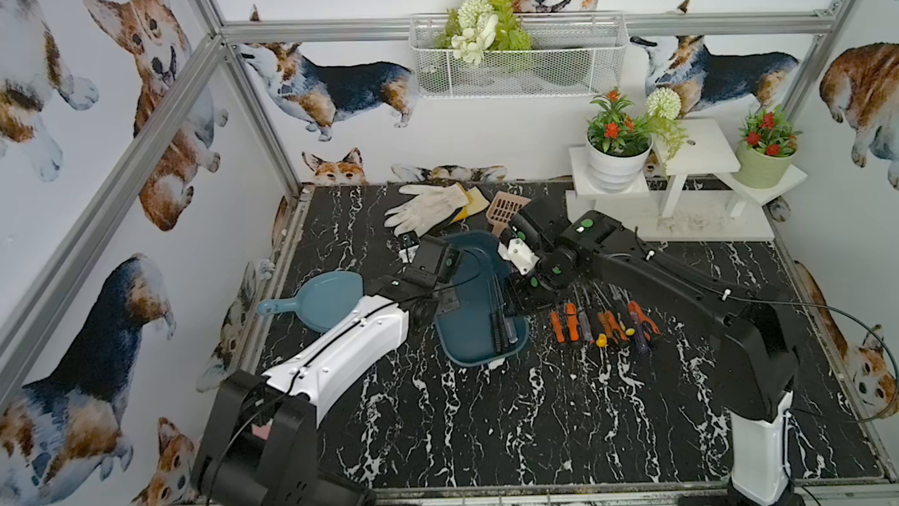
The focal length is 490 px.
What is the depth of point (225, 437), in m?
0.440
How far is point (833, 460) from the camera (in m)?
0.820
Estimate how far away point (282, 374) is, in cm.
46.7
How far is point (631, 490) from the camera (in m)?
0.807
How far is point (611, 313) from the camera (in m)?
0.982
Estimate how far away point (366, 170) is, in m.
1.249
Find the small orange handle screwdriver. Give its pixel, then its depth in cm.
(613, 321), 96.7 cm
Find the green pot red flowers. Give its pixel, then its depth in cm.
(765, 151), 93.9 cm
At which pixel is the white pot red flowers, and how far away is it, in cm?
(618, 143), 88.9 cm
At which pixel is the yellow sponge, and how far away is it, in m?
(477, 200), 1.193 m
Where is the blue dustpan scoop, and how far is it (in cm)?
(316, 301), 102.9 cm
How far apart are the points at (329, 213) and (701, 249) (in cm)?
89.0
